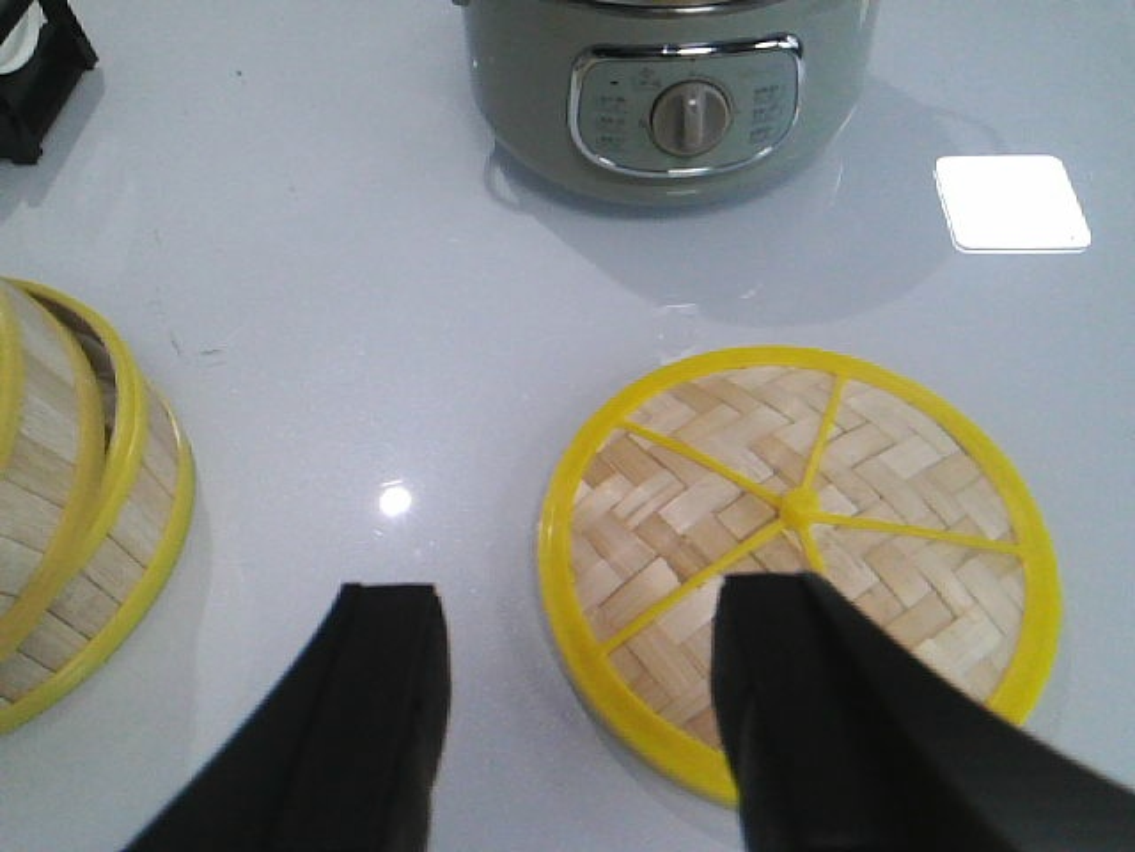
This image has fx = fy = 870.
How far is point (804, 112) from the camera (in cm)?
47.3
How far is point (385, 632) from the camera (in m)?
0.09
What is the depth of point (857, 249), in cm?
51.0
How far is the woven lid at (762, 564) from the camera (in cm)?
38.5
